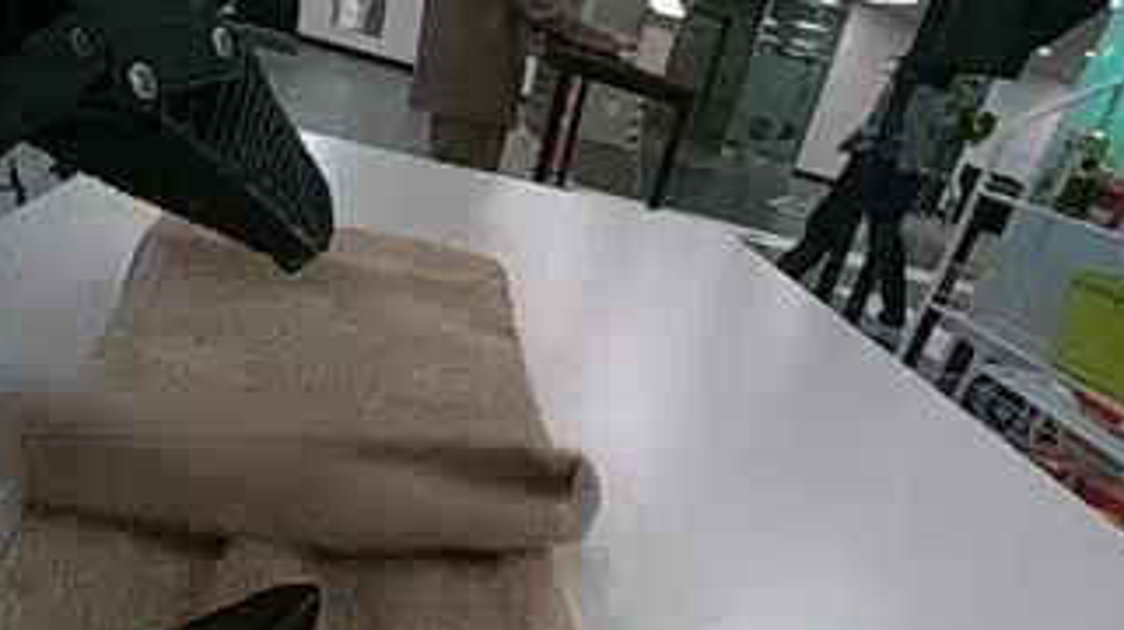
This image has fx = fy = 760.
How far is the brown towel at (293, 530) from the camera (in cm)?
20.1
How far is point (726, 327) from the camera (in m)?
0.561
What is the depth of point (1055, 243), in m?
1.829
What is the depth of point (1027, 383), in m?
2.031
